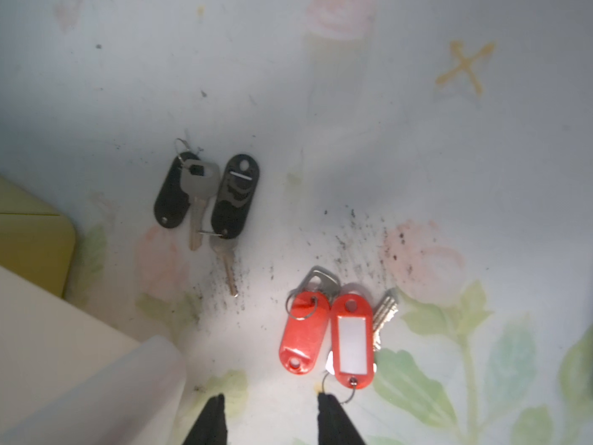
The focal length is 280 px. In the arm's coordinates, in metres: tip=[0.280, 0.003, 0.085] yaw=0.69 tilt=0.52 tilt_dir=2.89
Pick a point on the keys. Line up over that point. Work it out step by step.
Keys: at (353, 344)
Where the gripper would land: (305, 333)
Error right in the picture ≈ 0.026 m
Error up in the picture ≈ -0.003 m
Picture right, in the arm's axes = (cos(yaw), sin(yaw)) = (cos(0.69), sin(0.69)) = (0.771, 0.637)
Picture up, in the arm's axes = (-sin(yaw), cos(yaw)) = (-0.637, 0.771)
Move = error right * picture right + error up * picture up = 0.026 * (0.771, 0.637) + (-0.003) * (-0.637, 0.771) = (0.022, 0.014) m
New position = tip + move = (0.280, 0.003) + (0.022, 0.014) = (0.302, 0.017) m
Length of the move = sqrt(0.022^2 + 0.014^2) = 0.026 m
Lined up before the move (within 0.02 m)? 0.026 >= 0.02, so no
